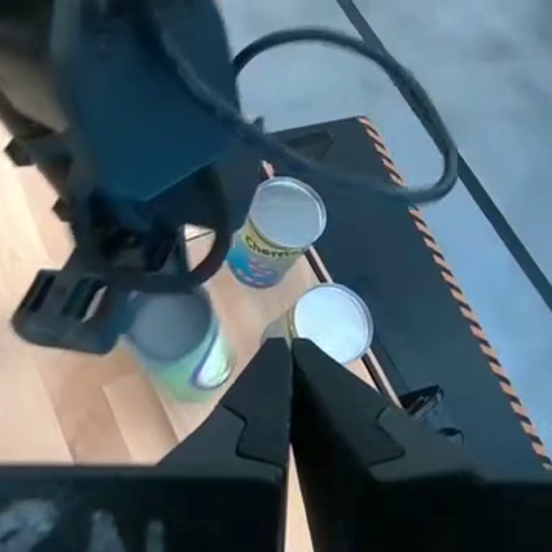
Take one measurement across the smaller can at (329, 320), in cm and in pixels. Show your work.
True span ≈ 7.2 cm
Edges: (289, 309), (372, 333)
Apparent span = √((372 - 289)² + (333 - 309)²) = 86 px
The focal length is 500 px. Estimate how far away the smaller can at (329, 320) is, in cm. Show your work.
Depth = focal length · true span / apparent span = 500 · 7.2 / 86 = 41.9 cm
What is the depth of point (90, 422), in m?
0.465
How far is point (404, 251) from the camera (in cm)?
165.1
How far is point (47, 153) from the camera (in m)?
0.228
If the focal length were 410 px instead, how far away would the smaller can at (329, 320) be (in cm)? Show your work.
Depth = focal length · true span / apparent span = 410 · 7.2 / 86 = 34.3 cm
